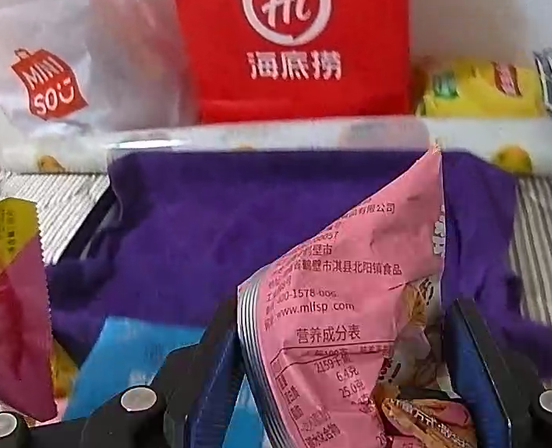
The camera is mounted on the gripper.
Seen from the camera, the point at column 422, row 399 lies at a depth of 3 inches.
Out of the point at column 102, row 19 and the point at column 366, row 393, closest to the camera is the point at column 366, row 393.
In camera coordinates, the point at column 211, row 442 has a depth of 3 inches.
